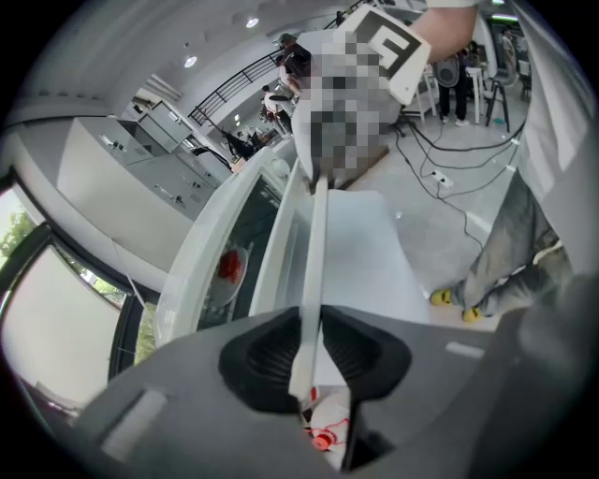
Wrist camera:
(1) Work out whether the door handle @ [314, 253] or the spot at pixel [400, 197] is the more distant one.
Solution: The spot at pixel [400, 197], I'd say.
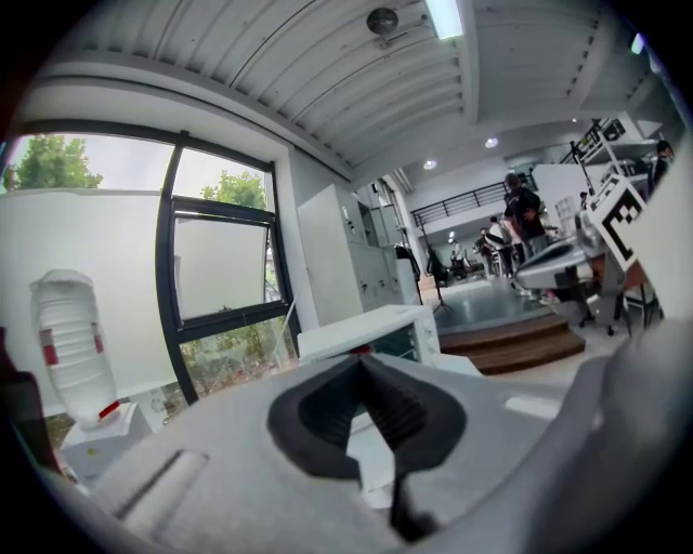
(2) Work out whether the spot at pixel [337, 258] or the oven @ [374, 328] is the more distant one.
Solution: The spot at pixel [337, 258], I'd say.
